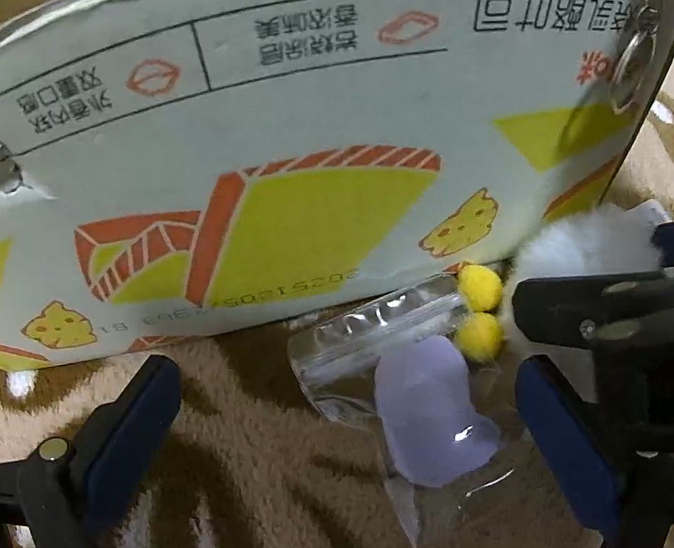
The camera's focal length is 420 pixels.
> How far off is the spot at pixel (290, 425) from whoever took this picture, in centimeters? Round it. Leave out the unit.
12
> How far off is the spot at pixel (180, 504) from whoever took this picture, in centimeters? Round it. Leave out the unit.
11
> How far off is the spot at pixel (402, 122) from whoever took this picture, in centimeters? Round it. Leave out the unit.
8
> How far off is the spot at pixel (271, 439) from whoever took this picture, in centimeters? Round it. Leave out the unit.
12
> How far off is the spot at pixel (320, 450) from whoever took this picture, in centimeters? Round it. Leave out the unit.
12
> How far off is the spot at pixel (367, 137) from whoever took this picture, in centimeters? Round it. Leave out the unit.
8
